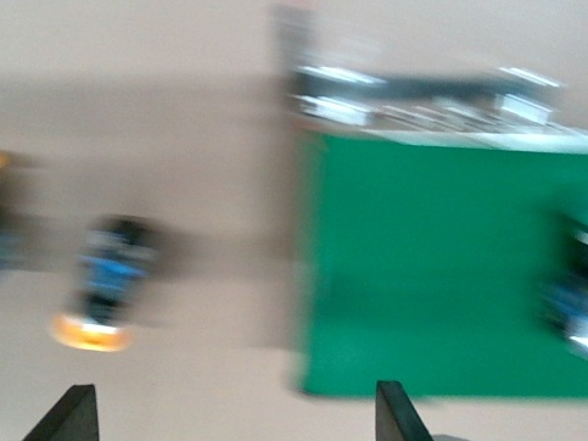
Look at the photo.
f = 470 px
### How far does the spot at pixel column 560, row 291 lie from the point of view of this shot?
(A) 250 mm (B) 820 mm (C) 453 mm
(A) 250 mm

### distance from the spot at pixel column 446, row 73 to the spot at pixel column 363, row 122?
(A) 88 mm (B) 44 mm
(A) 88 mm

### Of the spot at pixel column 363, row 122 and the spot at pixel column 202, row 367, which sits deeper in the scene?
(A) the spot at pixel column 363, row 122 (B) the spot at pixel column 202, row 367
(B) the spot at pixel column 202, row 367

### distance camera the spot at pixel column 196, row 238
(A) 644 mm (B) 144 mm (C) 304 mm
(C) 304 mm

### i need the depth for the spot at pixel column 343, row 24
(A) 479 mm (B) 889 mm (C) 258 mm (D) 139 mm
(C) 258 mm

### Check whether the distance from the camera to the spot at pixel column 446, row 73 is below 400 mm.
(A) No (B) Yes
(B) Yes

### how far away is the spot at pixel column 171, row 201 from the camera in this shot
(A) 168 mm (B) 96 mm (C) 294 mm
(C) 294 mm

